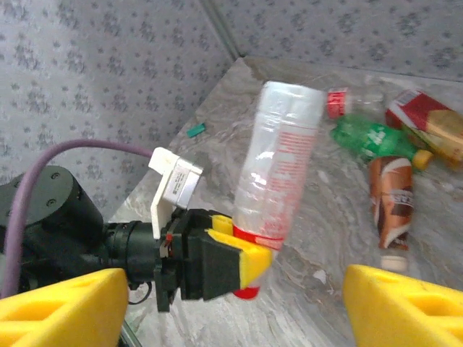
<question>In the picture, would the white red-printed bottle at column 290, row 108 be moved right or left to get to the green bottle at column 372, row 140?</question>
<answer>right</answer>
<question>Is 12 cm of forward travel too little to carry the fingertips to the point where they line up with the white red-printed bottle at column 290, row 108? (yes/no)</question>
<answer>yes</answer>
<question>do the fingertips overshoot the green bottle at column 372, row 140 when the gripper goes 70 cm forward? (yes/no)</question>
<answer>yes</answer>
